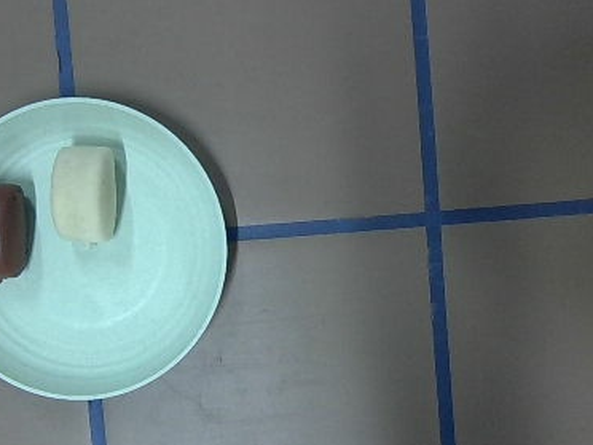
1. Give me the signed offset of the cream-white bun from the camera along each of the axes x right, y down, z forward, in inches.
[-4.6, -0.7, 18.4]
